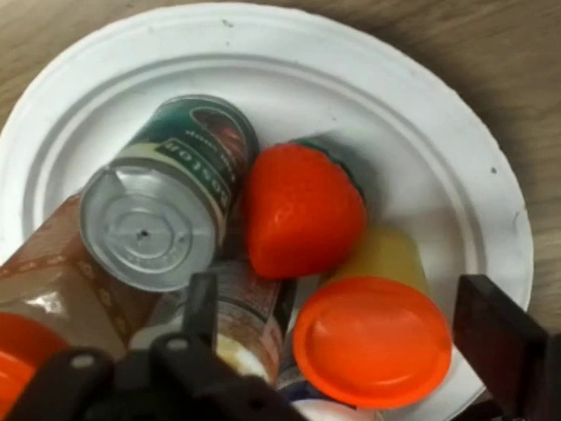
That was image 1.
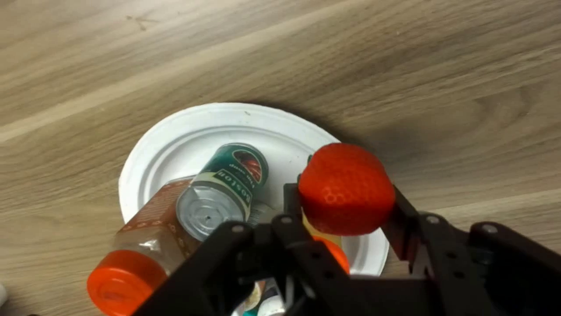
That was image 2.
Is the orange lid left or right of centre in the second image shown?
left
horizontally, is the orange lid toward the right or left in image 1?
right
